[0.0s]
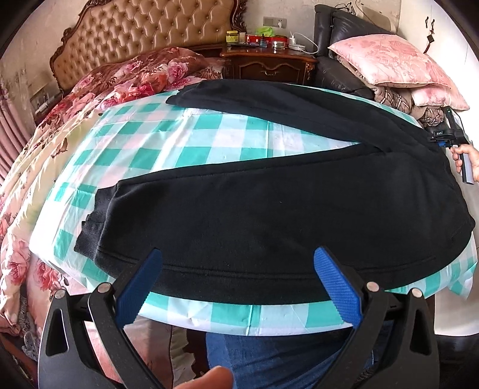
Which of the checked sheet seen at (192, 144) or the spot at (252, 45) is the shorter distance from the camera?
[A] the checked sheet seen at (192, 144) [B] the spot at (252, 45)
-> [A] the checked sheet seen at (192, 144)
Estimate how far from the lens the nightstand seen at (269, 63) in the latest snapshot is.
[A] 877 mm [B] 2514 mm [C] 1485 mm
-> [A] 877 mm
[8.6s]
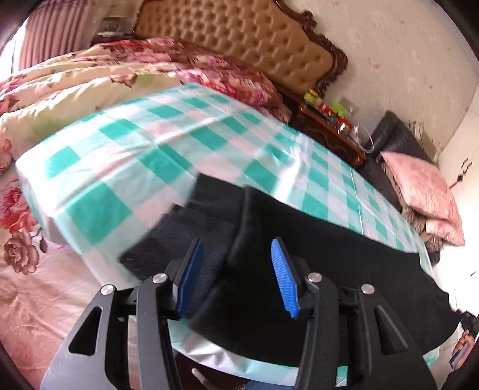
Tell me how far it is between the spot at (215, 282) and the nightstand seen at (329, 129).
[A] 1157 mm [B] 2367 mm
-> [A] 1157 mm
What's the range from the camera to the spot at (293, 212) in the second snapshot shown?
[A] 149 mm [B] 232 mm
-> [B] 232 mm
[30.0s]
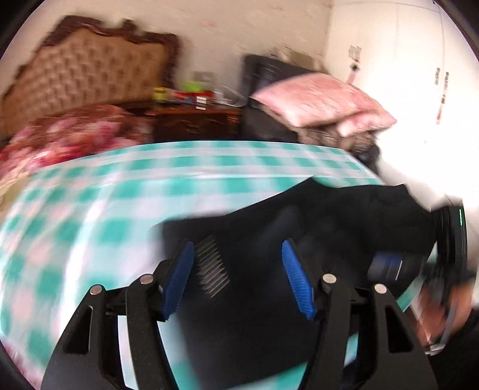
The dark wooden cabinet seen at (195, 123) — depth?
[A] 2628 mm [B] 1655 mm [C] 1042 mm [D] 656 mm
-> [C] 1042 mm
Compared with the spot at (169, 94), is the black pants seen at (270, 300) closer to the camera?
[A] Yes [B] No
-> [A] Yes
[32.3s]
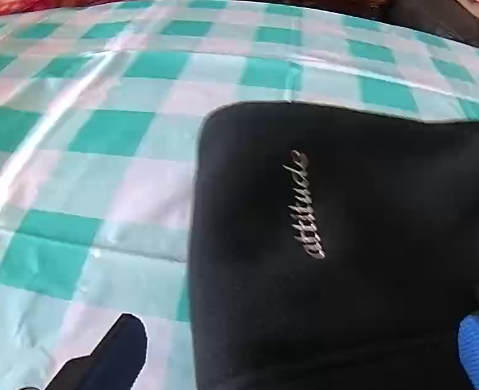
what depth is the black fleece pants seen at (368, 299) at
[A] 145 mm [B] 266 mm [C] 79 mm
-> [A] 145 mm
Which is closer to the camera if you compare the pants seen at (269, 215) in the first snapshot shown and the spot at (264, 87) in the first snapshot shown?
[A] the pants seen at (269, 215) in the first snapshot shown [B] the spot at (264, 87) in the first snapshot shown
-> [A] the pants seen at (269, 215) in the first snapshot shown
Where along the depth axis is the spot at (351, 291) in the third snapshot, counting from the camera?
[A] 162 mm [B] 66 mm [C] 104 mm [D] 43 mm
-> [B] 66 mm
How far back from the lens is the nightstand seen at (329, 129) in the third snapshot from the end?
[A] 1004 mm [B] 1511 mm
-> [A] 1004 mm
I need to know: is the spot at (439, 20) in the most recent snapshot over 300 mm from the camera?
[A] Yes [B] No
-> [A] Yes
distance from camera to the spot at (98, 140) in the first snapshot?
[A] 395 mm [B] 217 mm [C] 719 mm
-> [A] 395 mm
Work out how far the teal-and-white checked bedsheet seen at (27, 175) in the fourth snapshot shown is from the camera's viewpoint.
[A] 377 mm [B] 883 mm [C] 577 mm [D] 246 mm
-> [D] 246 mm
